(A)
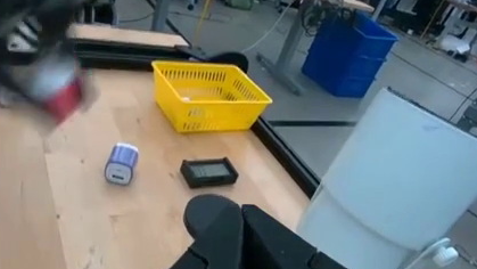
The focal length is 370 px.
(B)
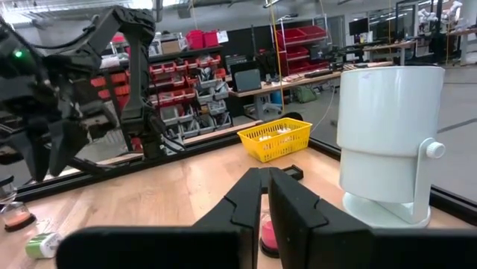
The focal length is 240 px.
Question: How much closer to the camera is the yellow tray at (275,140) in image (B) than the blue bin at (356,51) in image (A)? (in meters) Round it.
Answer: 2.2

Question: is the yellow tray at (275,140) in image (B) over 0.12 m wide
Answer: yep

